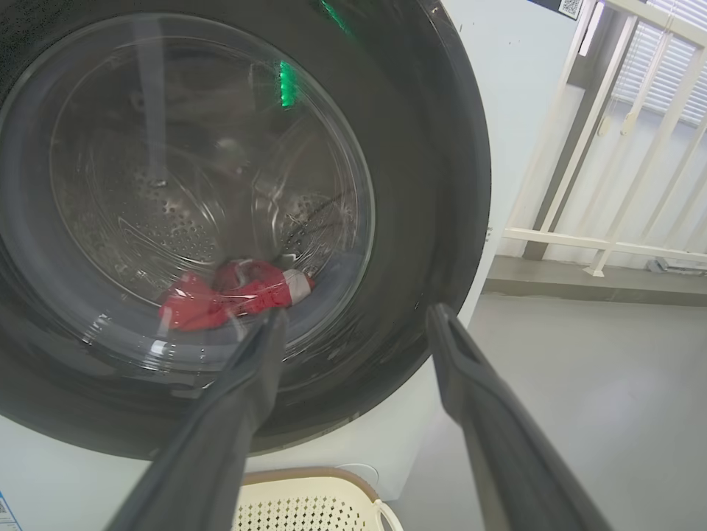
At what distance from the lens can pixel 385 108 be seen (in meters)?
0.26

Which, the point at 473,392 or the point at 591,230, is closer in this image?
the point at 473,392

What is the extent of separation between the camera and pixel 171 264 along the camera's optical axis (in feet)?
1.29

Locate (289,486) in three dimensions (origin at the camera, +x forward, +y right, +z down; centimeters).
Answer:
(45.4, -8.0, 27.8)

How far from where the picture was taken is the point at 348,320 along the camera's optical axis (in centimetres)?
35.0

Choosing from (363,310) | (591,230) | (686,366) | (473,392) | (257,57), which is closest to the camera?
(473,392)

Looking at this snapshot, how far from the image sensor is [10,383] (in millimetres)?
286

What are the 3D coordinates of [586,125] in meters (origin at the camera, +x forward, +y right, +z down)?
(1.251, 0.835, -0.503)

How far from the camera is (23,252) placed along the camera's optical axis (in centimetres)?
28.2

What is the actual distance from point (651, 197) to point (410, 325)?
1636 mm

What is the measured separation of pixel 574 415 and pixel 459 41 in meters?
0.90

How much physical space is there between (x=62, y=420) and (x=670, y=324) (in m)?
1.69

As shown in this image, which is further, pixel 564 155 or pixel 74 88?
pixel 564 155

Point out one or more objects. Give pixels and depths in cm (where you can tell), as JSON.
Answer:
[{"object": "white railing", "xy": [658, 147], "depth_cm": 131.1}, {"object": "perforated steel drum", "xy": [166, 221]}]

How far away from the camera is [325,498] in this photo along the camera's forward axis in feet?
1.55

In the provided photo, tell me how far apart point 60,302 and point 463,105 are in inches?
14.54

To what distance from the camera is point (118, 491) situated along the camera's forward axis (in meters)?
0.41

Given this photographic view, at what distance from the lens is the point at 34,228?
289 mm
